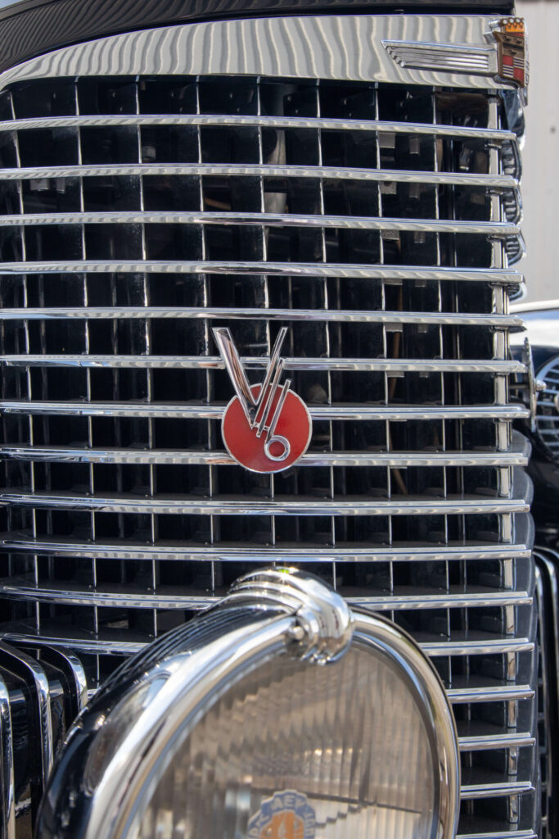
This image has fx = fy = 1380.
Prompt: How far does the camera sit from the red circular badge seen at [267, 444]?
Response: 107.6 centimeters

Prompt: Identify the one closer to the camera: the surface at [270, 650] or the surface at [380, 569].
Response: the surface at [270, 650]

Prompt: Estimate, in the real 3D scene, the distance from the surface at [380, 569] to the red circular badge seen at [267, 444].
Response: 16.6 centimeters

Prompt: What's the spatial distance between the surface at [183, 20] and the surface at [270, 650]?
Response: 53.8 centimeters

Prompt: Give me the range from the camera to the surface at [183, 20].
Response: 111.2 centimeters

